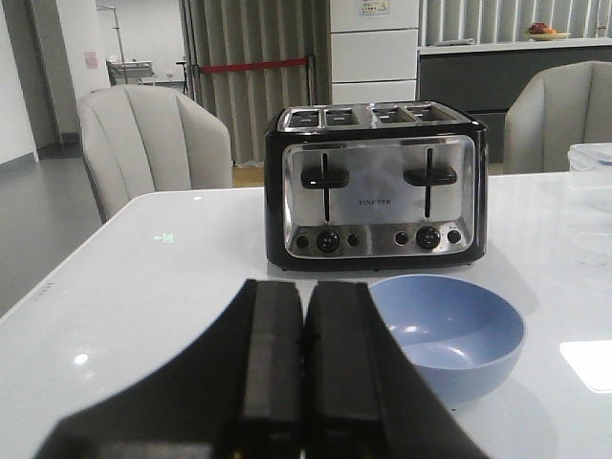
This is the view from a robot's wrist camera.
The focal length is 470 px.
(1) Estimate depth: the blue bowl at pixel [449, 330]. Measure in inches.
Solution: The image puts the blue bowl at pixel [449, 330] at a depth of 16.7 inches.
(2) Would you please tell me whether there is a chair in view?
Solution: Yes, there is.
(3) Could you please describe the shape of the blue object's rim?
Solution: Its rim is round.
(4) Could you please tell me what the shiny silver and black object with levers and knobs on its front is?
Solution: A toaster
(5) Checking: how far is the white table at pixel [173, 288] from the point at [116, 274]? Measure in inches.
Solution: The vector from the white table at pixel [173, 288] to the point at [116, 274] has a length of 3.7 inches.
(6) The white table at pixel [173, 288] or the point at [593, 130], farther from camera?
Solution: From the camera's viewpoint, the farther of the white table at pixel [173, 288] and the point at [593, 130] is the point at [593, 130].
